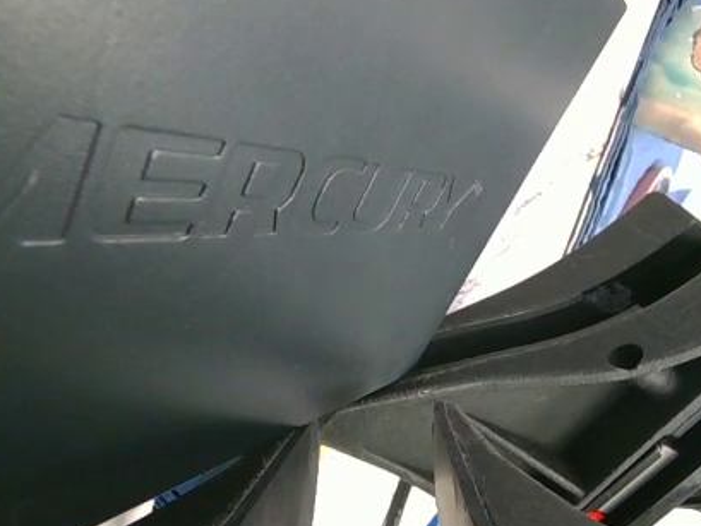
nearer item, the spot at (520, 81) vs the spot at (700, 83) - the spot at (520, 81)
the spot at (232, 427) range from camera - 10.8 cm
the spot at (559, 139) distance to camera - 30.0 cm
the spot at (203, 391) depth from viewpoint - 9.5 cm
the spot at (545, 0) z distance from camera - 10.9 cm
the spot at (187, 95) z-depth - 6.6 cm
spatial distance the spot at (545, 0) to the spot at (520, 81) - 1.4 cm
